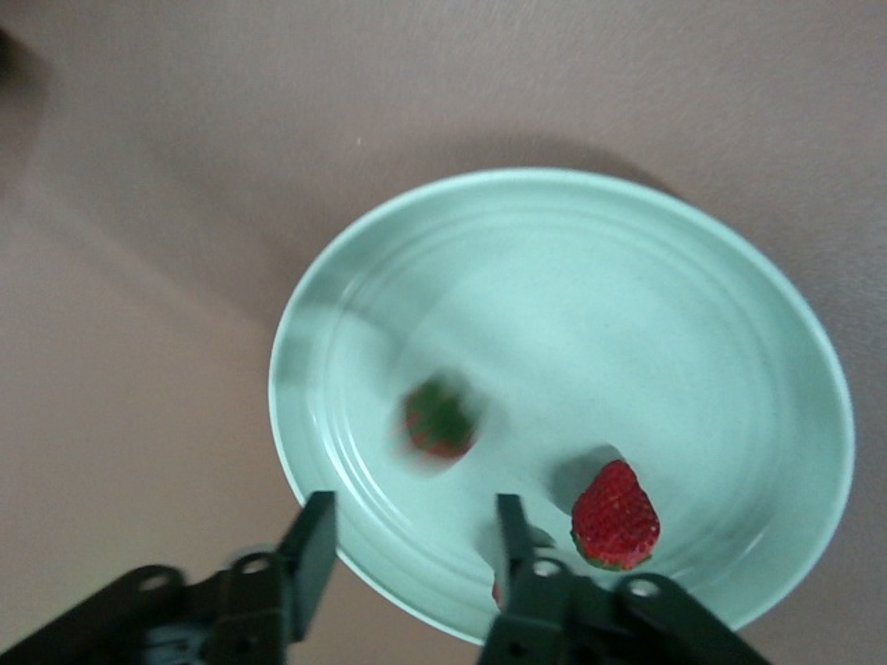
Measured across, the red strawberry at (614, 516) comes to 3 cm.
The pale green plate at (611, 319) lies at a distance from the red strawberry at (614, 516) of about 7 cm.
